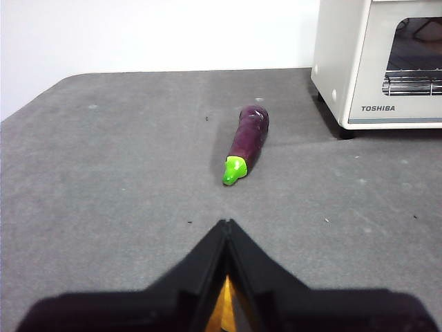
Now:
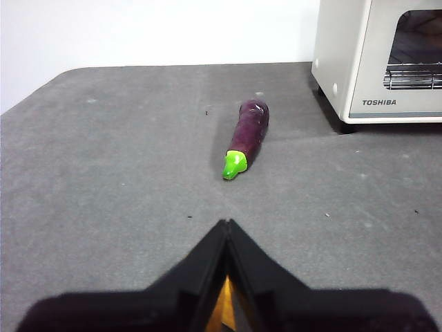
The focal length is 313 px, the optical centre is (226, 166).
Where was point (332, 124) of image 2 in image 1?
[332, 130]
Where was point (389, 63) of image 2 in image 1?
[387, 69]
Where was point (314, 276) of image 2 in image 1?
[314, 281]
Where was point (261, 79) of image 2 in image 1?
[261, 84]
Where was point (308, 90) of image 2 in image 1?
[308, 96]
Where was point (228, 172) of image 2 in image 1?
[228, 178]
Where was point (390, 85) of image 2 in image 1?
[389, 91]
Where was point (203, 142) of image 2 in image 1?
[203, 147]
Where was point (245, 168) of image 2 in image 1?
[245, 173]
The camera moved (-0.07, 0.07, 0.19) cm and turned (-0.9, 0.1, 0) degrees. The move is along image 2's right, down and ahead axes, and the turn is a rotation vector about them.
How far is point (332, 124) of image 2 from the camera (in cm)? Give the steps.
In image 1: (332, 130)
Lens distortion: small
Corrected for the turn = (332, 130) rotated by (0.9, -0.1, 0) degrees = (332, 125)
Shift in y = 125 - 124 = 1 px, too small to triangulate
Estimated depth ~ 46.1 cm
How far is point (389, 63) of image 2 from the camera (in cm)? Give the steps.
In image 1: (387, 69)
Lens distortion: small
Corrected for the turn = (387, 69) rotated by (0.9, -0.1, 0) degrees = (387, 64)
Shift in x = 387 - 389 = -2 px, too small to triangulate
Estimated depth ~ 37.0 cm
